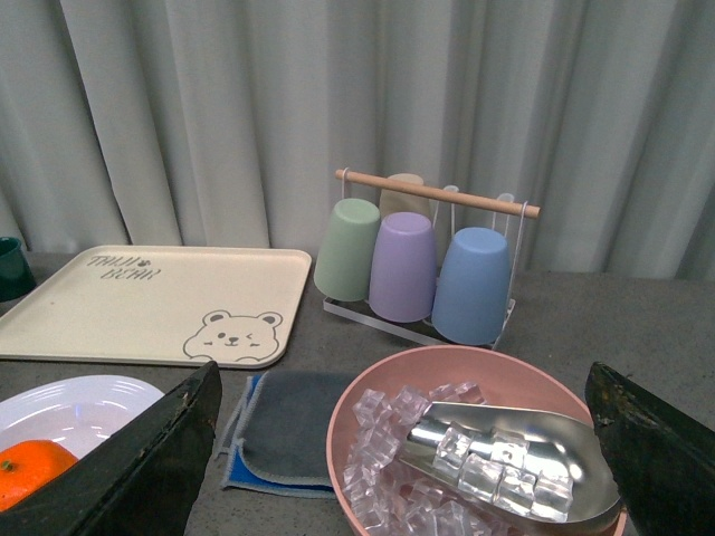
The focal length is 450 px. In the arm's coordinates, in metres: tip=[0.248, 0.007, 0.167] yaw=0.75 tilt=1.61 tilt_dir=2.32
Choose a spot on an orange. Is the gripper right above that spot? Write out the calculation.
Orange: pixel (34, 462)
Spot straight below the gripper: below the picture
Offset right in the picture ~ -0.264 m
Offset up in the picture ~ 0.154 m
Picture right, in the arm's axes = (cos(yaw), sin(yaw)) = (cos(0.75), sin(0.75)) = (0.732, 0.682)
Picture up, in the arm's axes = (-sin(yaw), cos(yaw)) = (-0.682, 0.732)
Move = offset right * picture right + offset up * picture up = -0.264 * (0.732, 0.682) + 0.154 * (-0.682, 0.732) = (-0.298, -0.067) m
New position = tip + move = (0.248, 0.007) + (-0.298, -0.067) = (-0.050, -0.060) m
Distance to move = sqrt((-0.298)**2 + (-0.067)**2) = 0.305 m
Lined up (within 0.02 m)? 0.305 >= 0.02, so no
